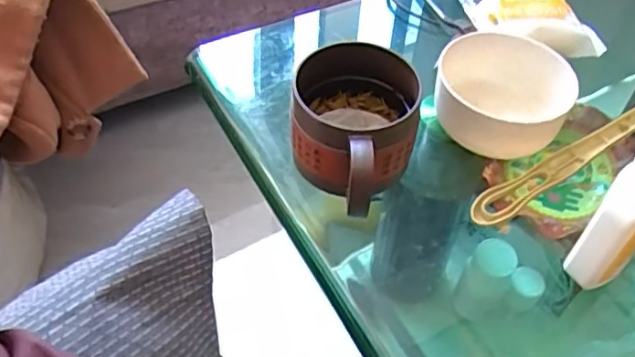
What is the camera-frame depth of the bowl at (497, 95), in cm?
49.7
